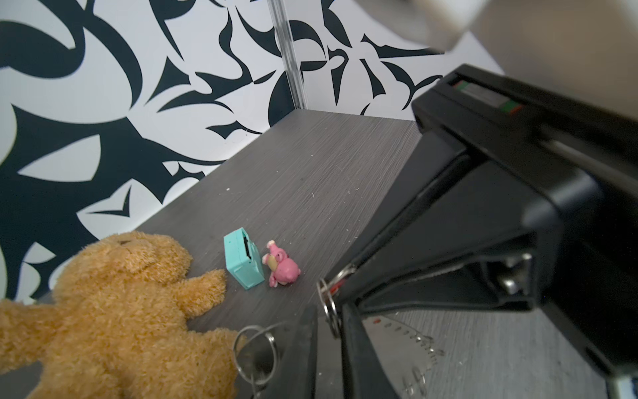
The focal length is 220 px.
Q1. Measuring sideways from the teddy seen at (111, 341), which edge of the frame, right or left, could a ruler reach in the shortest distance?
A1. Left.

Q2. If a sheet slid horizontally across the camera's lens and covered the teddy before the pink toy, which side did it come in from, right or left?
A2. Left.

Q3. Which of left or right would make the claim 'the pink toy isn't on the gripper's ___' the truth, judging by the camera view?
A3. Right.

